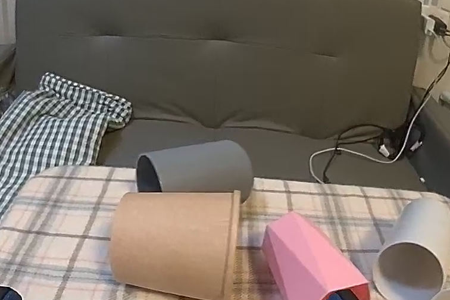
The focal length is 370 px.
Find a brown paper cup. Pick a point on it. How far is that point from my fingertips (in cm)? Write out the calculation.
Where the fingertips would meet: at (172, 283), depth ≈ 13.1 cm
Brown paper cup: at (171, 243), depth ≈ 24.7 cm
Forward = object depth − fingertip depth = 24.7 − 13.1 = 11.6 cm
Right of the fingertips ≈ -0.1 cm
Down from the fingertips ≈ 0.3 cm
Total distance = √(forward² + right² + down²) = √(11.6² + (-0.1)² + 0.3²) = 11.6 cm
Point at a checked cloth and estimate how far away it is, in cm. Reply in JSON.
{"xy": [55, 125], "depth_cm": 80.0}
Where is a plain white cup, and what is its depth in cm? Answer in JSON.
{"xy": [412, 262], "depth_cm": 30.9}
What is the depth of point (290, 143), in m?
0.920
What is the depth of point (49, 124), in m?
0.805
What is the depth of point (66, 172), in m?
0.421
